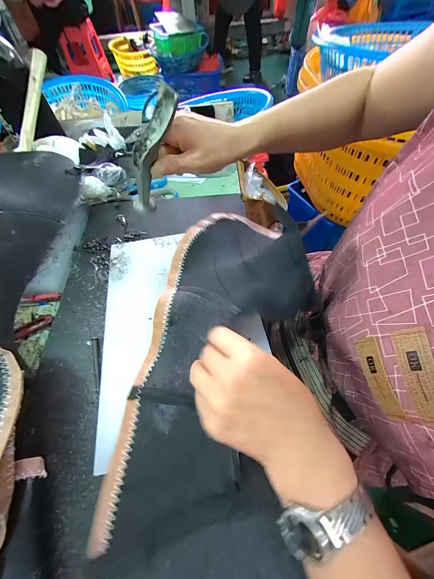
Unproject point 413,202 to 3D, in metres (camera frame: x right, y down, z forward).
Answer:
(0.142, -0.062, 0.171)

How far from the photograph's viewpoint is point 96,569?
17.6 cm

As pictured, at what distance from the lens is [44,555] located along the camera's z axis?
0.624 ft

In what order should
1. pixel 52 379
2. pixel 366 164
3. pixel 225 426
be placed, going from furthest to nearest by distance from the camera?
1. pixel 366 164
2. pixel 52 379
3. pixel 225 426

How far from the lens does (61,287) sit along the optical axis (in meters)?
0.380

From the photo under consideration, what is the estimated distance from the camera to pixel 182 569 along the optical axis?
7.22 inches

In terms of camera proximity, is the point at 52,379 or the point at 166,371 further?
the point at 52,379

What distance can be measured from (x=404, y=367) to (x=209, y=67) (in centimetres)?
241.9

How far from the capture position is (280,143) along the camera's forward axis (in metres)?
0.309

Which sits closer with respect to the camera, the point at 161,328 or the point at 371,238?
the point at 371,238

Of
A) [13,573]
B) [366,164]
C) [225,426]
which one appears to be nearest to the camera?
[225,426]

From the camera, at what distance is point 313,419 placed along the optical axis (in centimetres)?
15.4

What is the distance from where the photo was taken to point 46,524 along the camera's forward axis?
20.3 centimetres

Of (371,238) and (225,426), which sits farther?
(371,238)

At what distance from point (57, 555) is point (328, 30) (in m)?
1.191

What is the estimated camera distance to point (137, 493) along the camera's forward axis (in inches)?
7.75

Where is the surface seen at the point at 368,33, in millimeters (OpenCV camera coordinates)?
(468, -793, 753)

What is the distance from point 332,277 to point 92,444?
0.322m

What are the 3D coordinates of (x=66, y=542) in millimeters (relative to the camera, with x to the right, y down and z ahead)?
(-143, 239, 199)

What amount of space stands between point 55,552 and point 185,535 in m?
0.124

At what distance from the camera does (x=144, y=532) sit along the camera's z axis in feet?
0.616

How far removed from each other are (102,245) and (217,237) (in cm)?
20.5

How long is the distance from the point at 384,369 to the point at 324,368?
151 millimetres
